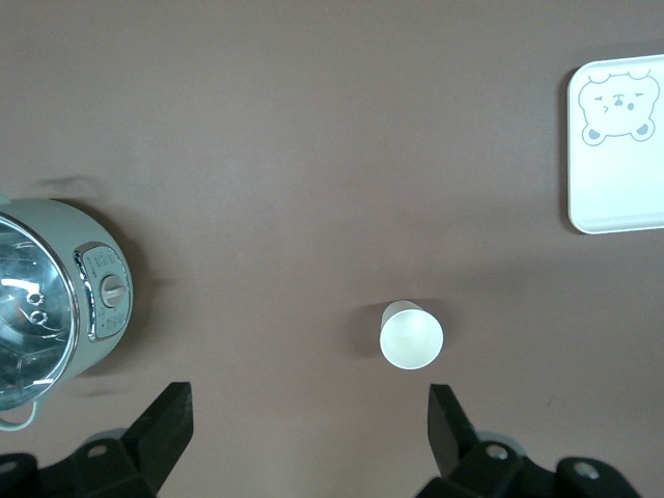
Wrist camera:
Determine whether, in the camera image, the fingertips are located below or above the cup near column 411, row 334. below
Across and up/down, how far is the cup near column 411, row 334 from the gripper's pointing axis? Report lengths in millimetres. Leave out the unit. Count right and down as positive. +104, +68
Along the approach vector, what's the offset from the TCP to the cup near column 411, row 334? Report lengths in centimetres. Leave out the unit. 33.2
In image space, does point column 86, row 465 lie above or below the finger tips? below
